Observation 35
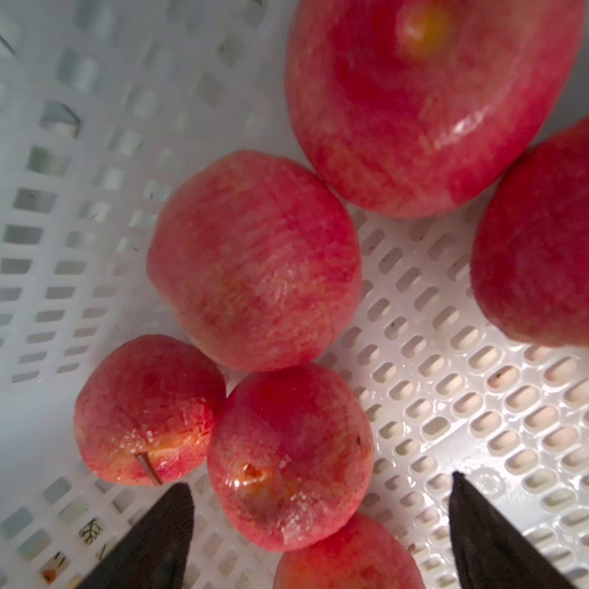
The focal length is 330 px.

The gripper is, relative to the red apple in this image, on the left.
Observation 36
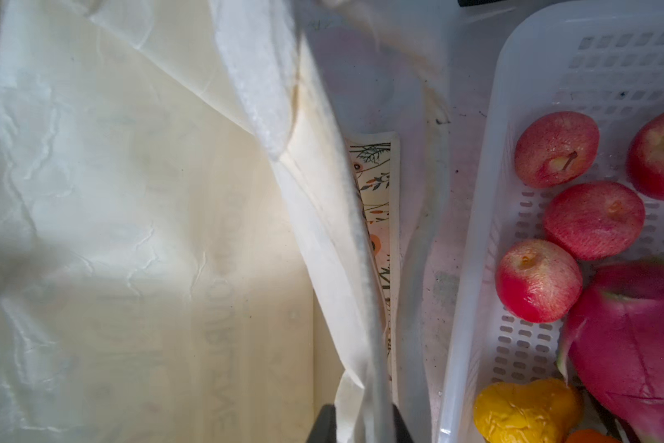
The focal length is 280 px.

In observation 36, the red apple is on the right.
